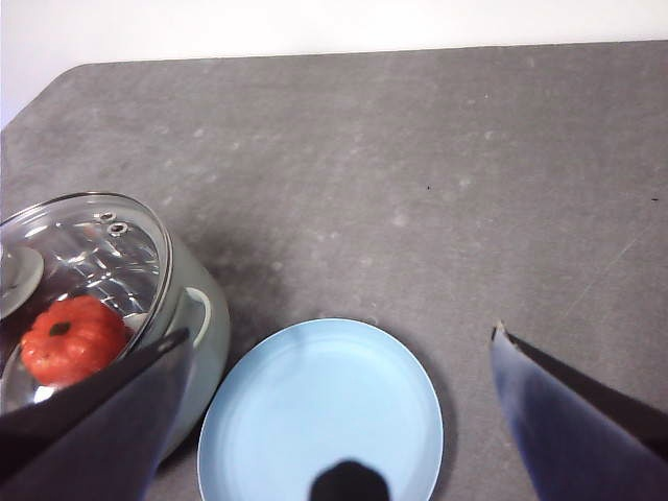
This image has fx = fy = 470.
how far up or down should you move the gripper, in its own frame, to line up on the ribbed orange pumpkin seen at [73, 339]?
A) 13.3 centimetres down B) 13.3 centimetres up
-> A
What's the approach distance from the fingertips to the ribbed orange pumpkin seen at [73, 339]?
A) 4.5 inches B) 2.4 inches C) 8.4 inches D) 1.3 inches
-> C
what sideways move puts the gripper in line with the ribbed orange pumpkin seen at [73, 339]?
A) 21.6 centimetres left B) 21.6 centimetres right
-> A
